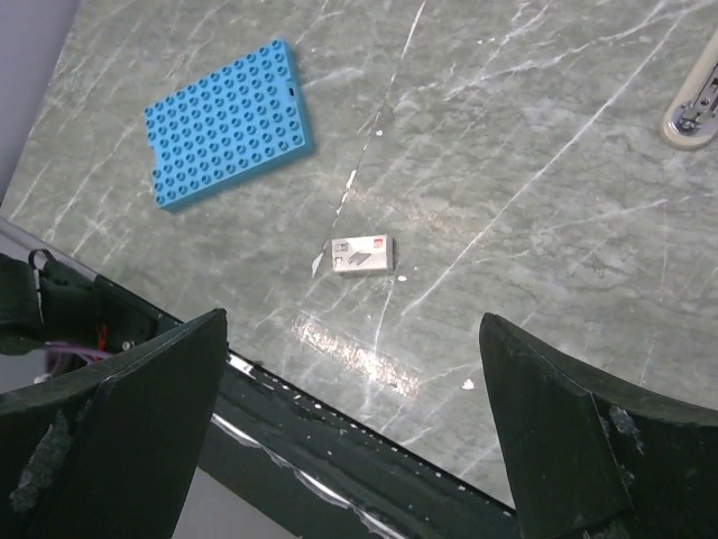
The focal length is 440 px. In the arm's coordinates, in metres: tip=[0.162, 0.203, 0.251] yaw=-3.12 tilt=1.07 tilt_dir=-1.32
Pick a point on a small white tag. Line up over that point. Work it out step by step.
Small white tag: at (361, 256)
Spot straight below the gripper: (471, 328)
Offset right in the picture: about -0.092 m
Offset up in the picture: about 0.063 m
Picture right, in the arm's axes = (cos(yaw), sin(yaw)) = (cos(-3.12), sin(-3.12)) = (-1.000, -0.022)
Picture up, in the arm's axes = (-sin(yaw), cos(yaw)) = (0.022, -1.000)
Move = offset right * picture right + offset up * picture up = -0.092 * (-1.000, -0.022) + 0.063 * (0.022, -1.000) = (0.093, -0.061) m
Goal = tip + move = (0.162, 0.203) + (0.093, -0.061) = (0.255, 0.142) m
Length of the move = sqrt(0.093^2 + (-0.061)^2) = 0.111 m
Lined up before the move (within 0.02 m)? 0.111 >= 0.02, so no
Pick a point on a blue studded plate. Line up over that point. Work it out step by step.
Blue studded plate: at (231, 119)
Spot straight below the gripper: (471, 328)
Offset right in the picture: about -0.237 m
Offset up in the picture: about 0.217 m
Picture right, in the arm's axes = (cos(yaw), sin(yaw)) = (cos(-3.12), sin(-3.12)) = (-1.000, -0.022)
Picture up, in the arm's axes = (-sin(yaw), cos(yaw)) = (0.022, -1.000)
Move = offset right * picture right + offset up * picture up = -0.237 * (-1.000, -0.022) + 0.217 * (0.022, -1.000) = (0.242, -0.212) m
Goal = tip + move = (0.162, 0.203) + (0.242, -0.212) = (0.404, -0.009) m
Length of the move = sqrt(0.242^2 + (-0.212)^2) = 0.322 m
Lined up before the move (within 0.02 m)? 0.322 >= 0.02, so no
